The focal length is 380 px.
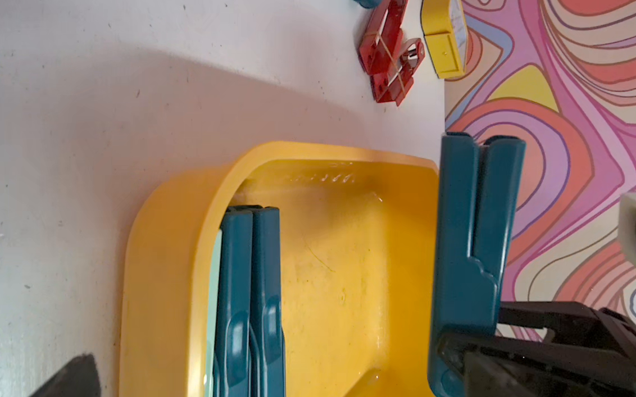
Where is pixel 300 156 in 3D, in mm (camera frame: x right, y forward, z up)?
(-9, 175, 19)

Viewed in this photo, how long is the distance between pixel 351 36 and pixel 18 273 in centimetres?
33.8

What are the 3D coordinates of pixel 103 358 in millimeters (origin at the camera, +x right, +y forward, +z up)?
(-99, 168, -68)

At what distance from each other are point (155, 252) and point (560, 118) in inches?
29.82

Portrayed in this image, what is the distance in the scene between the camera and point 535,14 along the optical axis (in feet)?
2.338

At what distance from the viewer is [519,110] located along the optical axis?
734 millimetres

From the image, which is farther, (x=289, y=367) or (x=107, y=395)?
(x=289, y=367)

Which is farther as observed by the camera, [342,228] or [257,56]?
[342,228]

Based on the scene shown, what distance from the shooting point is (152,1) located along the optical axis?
178mm

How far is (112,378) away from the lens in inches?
6.83

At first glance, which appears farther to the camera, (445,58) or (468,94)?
(468,94)

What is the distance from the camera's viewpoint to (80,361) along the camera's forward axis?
3.41 inches

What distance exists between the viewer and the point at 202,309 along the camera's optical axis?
127 mm

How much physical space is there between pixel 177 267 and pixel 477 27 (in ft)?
2.624

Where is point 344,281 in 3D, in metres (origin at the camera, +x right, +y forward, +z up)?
(0.023, 0.371, -0.072)

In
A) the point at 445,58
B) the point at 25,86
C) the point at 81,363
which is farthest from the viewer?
the point at 445,58

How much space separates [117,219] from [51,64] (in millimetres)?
69

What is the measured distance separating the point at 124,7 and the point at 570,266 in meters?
0.781

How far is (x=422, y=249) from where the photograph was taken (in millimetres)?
424

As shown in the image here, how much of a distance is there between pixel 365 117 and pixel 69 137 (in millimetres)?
315

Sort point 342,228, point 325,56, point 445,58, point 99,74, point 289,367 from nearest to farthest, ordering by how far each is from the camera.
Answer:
point 99,74 → point 289,367 → point 325,56 → point 342,228 → point 445,58

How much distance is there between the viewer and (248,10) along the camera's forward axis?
242mm

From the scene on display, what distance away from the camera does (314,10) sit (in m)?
0.315
